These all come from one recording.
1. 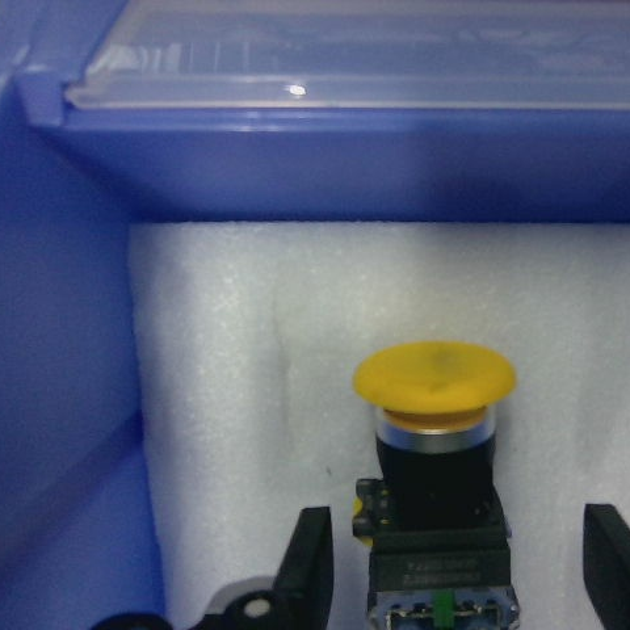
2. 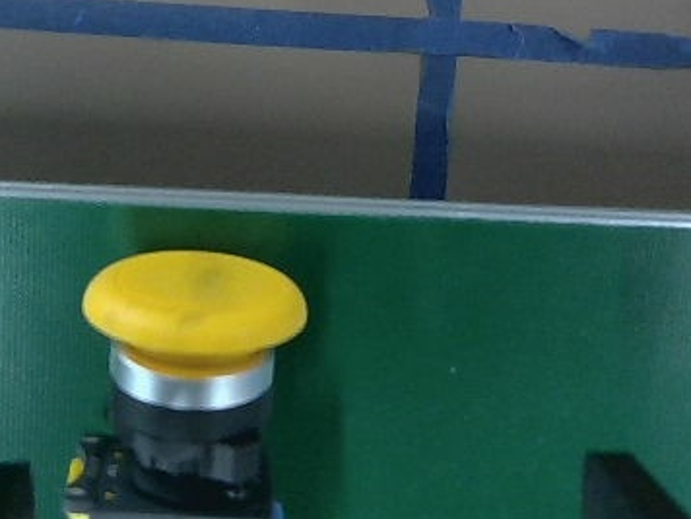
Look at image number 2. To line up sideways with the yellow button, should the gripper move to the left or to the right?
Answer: left
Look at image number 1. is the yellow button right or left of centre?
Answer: right
